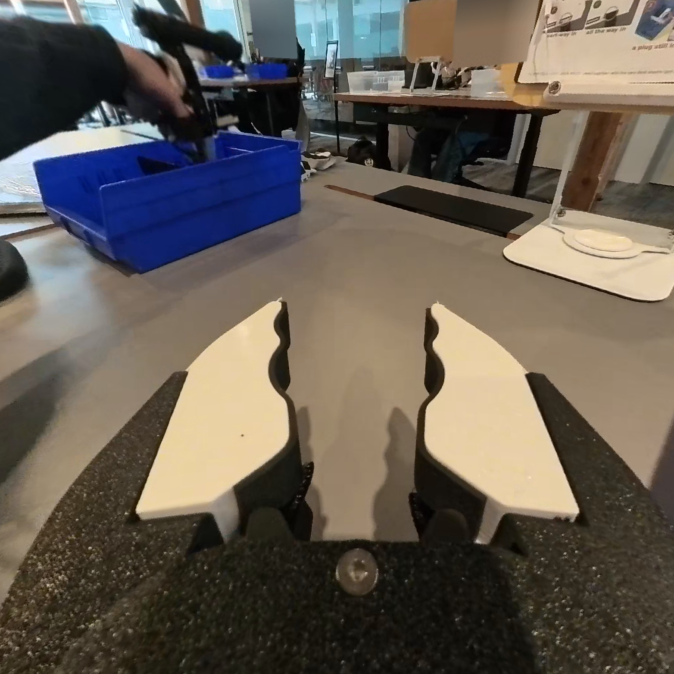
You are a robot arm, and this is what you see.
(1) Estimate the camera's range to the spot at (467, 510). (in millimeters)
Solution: Roughly 65 mm
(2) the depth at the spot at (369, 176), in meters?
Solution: Roughly 0.737 m
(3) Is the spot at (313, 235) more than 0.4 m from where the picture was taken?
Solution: Yes
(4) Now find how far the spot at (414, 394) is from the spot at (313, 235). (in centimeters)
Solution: Roughly 32.2 cm
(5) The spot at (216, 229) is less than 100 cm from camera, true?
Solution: Yes
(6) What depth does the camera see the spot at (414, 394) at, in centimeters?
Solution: Roughly 25.2 cm
